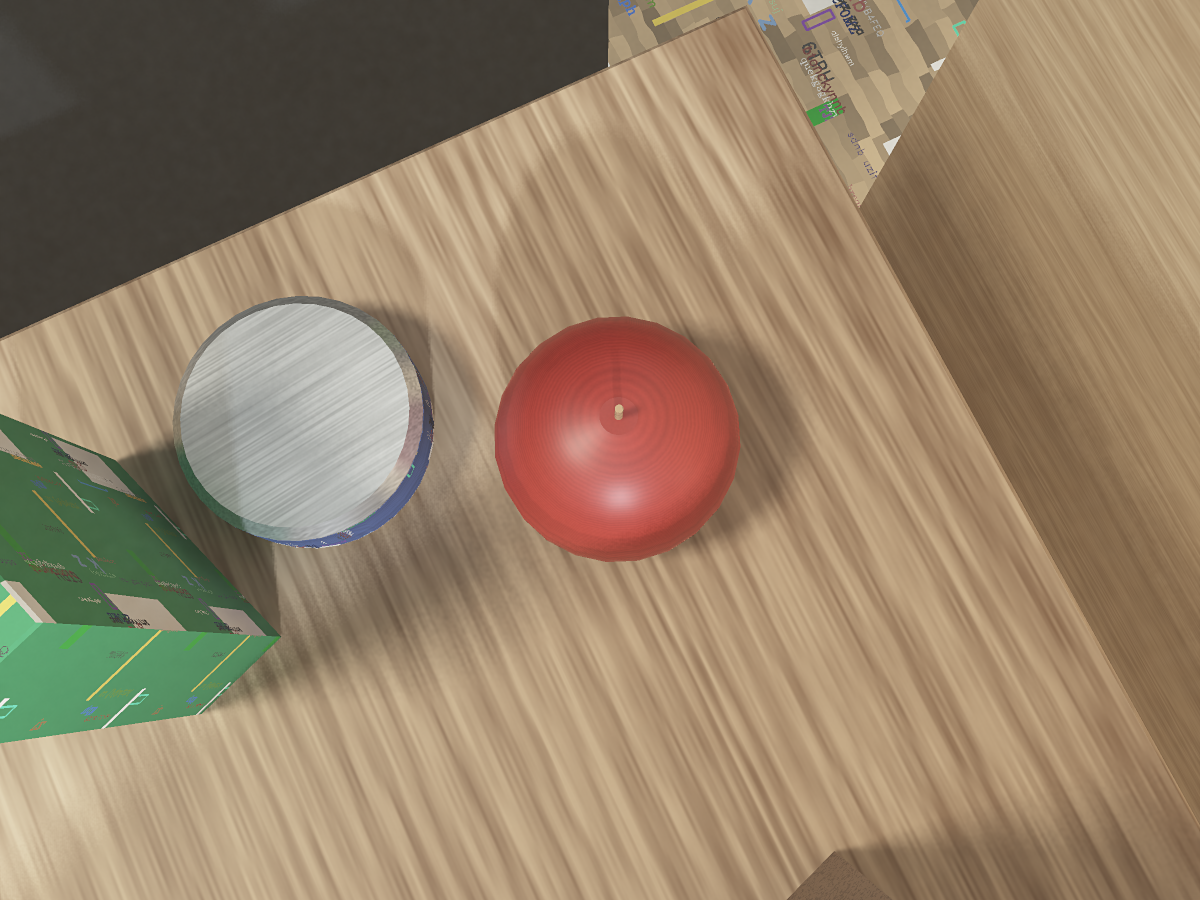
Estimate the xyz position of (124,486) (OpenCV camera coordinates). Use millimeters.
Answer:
(-164, 13, 392)

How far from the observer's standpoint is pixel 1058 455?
0.72 m

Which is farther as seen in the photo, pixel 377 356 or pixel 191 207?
pixel 191 207

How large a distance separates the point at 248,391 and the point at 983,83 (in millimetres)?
434

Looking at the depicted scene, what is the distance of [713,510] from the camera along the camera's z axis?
36.7cm

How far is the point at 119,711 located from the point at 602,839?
0.542ft

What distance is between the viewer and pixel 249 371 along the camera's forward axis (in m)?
0.39

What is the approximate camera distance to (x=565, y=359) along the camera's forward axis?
13.87 inches

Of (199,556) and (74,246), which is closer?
(199,556)

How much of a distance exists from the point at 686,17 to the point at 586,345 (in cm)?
100.5

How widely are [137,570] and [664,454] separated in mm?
154

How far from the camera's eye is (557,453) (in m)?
0.34

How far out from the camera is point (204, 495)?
0.38 meters

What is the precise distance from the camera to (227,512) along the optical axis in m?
0.38

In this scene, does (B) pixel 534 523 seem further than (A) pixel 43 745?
No

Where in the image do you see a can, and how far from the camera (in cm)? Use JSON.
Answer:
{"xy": [303, 422], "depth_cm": 38.3}

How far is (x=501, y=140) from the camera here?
0.44m

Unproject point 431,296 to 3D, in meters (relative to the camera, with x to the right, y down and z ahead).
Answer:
(-0.063, -0.057, 0.427)
